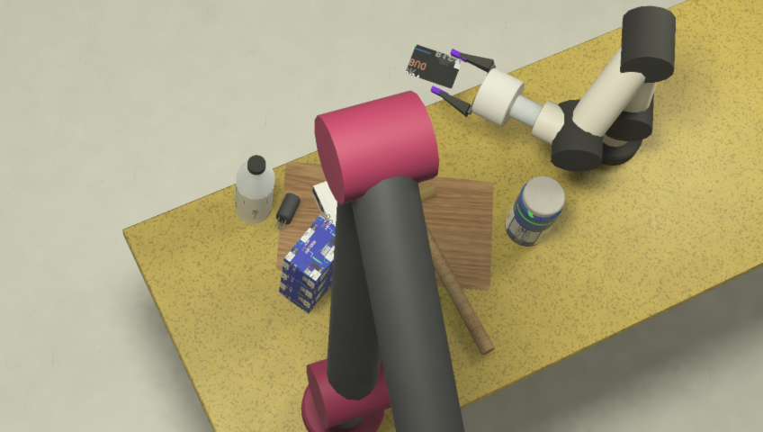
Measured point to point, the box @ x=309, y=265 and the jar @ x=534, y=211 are 1.3 feet apart.
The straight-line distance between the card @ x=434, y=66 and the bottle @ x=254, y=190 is 1.3 feet.
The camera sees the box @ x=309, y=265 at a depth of 7.1 feet.
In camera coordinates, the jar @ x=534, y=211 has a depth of 7.4 feet.
